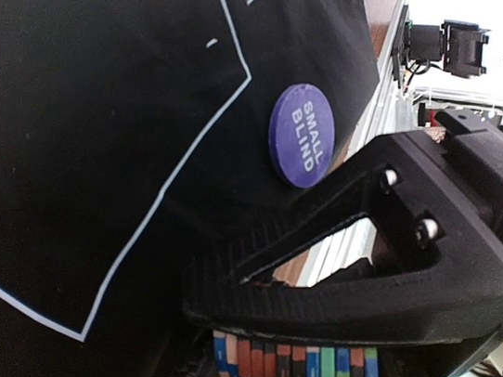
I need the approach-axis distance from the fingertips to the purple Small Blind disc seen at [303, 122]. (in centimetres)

7.1 cm

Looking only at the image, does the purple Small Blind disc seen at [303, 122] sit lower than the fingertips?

No

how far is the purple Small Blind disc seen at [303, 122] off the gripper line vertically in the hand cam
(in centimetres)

Up 5.0 cm

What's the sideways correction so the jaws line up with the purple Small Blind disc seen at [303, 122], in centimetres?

Right 0.3 cm

